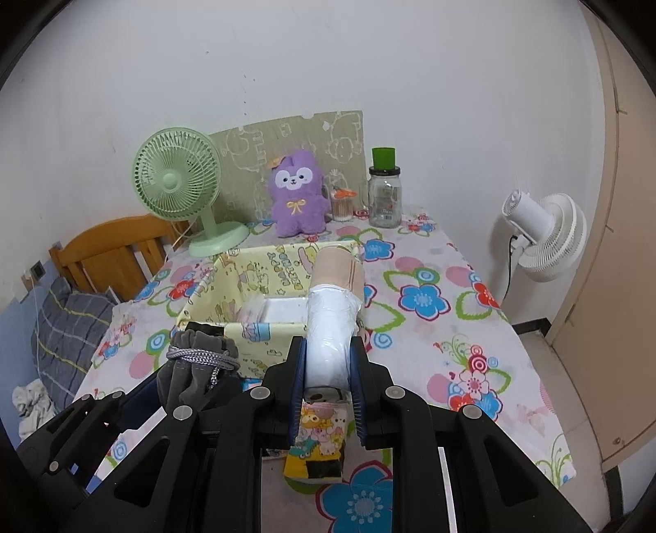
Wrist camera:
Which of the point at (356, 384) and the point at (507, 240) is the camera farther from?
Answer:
the point at (507, 240)
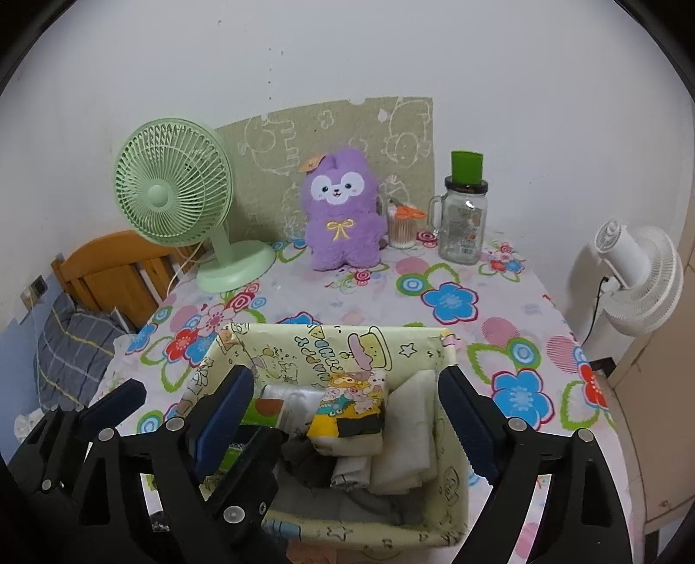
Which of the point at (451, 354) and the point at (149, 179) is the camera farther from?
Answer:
the point at (149, 179)
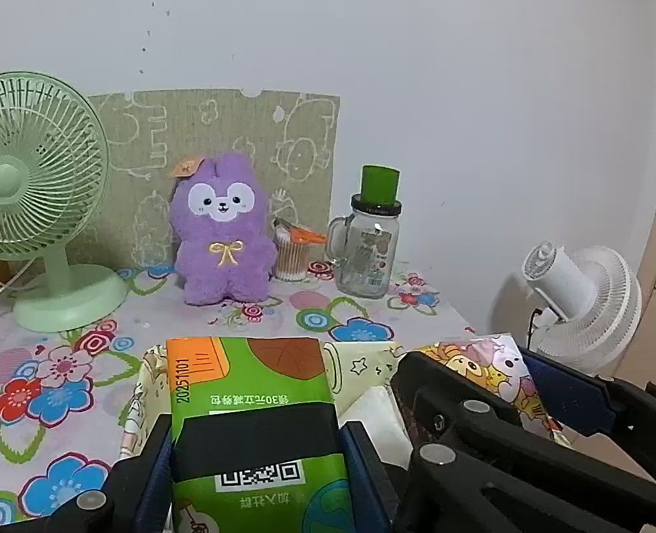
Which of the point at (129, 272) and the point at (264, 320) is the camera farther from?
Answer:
the point at (129, 272)
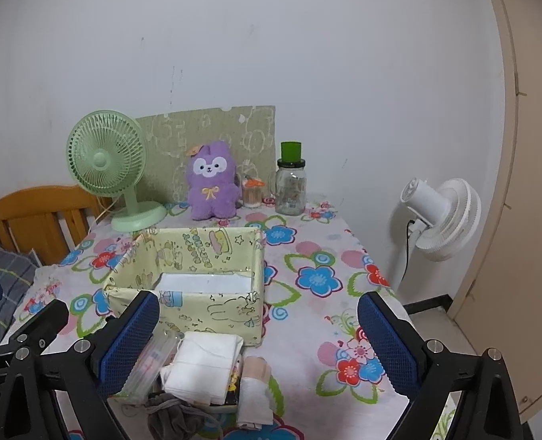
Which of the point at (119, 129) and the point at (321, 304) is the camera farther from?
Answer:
the point at (119, 129)
